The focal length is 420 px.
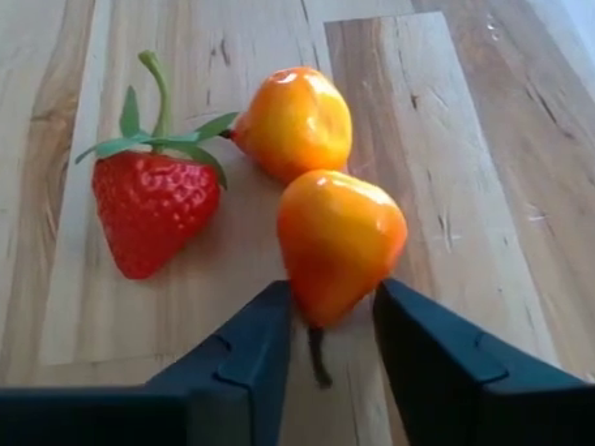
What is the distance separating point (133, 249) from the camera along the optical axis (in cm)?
10.0

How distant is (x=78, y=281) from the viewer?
4.38 inches

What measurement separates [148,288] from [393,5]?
0.402 ft

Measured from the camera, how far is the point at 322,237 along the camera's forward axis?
0.087 meters

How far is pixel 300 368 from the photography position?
0.095m

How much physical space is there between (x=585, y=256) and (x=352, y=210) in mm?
67

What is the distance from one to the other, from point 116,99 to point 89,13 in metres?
0.043

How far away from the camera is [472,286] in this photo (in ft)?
0.347

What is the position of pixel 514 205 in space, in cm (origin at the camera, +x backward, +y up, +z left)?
(-11.4, 0.5, -5.9)

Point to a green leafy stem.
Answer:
(163, 107)

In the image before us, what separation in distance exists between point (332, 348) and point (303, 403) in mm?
14

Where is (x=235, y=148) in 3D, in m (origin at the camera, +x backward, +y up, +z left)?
(-0.118, 0.021, 0.017)

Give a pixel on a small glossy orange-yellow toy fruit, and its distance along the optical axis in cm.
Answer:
(341, 243), 8.7 cm

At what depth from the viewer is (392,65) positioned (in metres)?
0.134

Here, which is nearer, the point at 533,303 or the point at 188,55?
the point at 533,303

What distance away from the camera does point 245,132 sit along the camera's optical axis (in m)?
0.107

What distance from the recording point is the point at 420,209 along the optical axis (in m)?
0.115

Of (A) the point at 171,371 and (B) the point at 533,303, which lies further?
(B) the point at 533,303

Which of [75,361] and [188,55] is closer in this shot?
[75,361]
